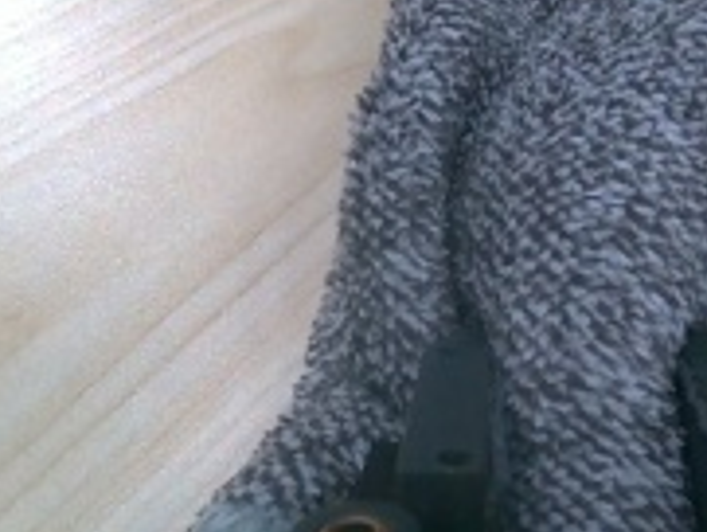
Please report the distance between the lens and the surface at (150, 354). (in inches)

5.0 in

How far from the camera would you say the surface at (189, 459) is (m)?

0.116 m

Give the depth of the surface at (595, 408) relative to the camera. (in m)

0.084 m

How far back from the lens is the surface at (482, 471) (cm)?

7.0 cm

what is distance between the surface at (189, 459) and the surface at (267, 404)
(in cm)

1.3 cm

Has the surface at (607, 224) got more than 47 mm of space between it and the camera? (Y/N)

Y

